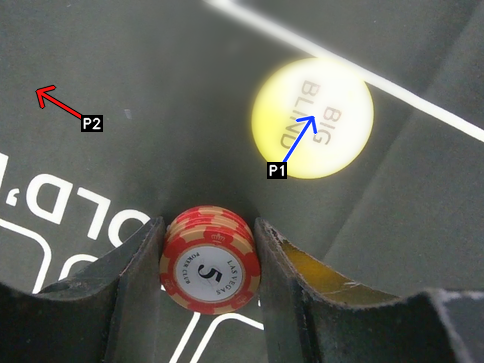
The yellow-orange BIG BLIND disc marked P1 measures 0.049 m across.
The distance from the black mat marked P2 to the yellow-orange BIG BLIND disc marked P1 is 0.114 m.
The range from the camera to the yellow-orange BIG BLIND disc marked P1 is 0.133 m.
